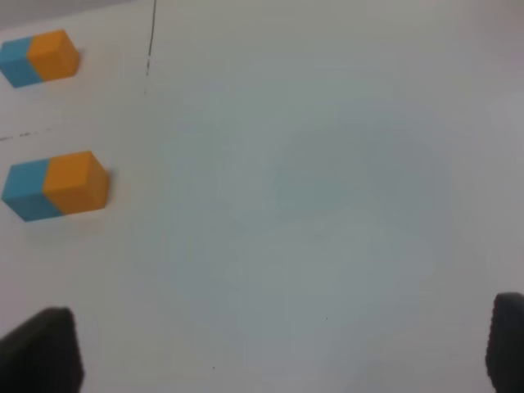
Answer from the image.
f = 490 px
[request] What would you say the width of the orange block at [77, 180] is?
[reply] 0.051 metres or so.
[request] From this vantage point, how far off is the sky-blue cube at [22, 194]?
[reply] 0.378 metres, roughly.
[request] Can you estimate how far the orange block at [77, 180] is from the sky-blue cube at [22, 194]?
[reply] roughly 0.043 metres
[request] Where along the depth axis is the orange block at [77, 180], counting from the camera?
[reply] About 0.378 metres from the camera.
